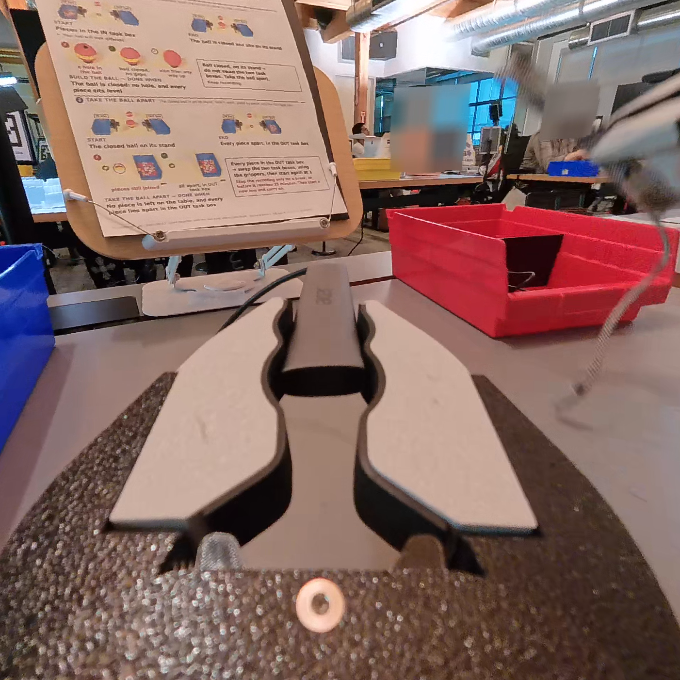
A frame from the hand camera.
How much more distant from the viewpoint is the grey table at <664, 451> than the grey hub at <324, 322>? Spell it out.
Fourteen centimetres
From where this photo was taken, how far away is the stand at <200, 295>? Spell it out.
Fifty-three centimetres
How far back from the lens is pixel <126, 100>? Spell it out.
Forty centimetres
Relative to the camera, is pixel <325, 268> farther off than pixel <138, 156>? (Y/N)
N
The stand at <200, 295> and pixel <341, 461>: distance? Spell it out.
Thirty-seven centimetres
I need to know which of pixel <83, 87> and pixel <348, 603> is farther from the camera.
Pixel <83, 87>
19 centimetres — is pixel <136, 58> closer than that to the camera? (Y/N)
N
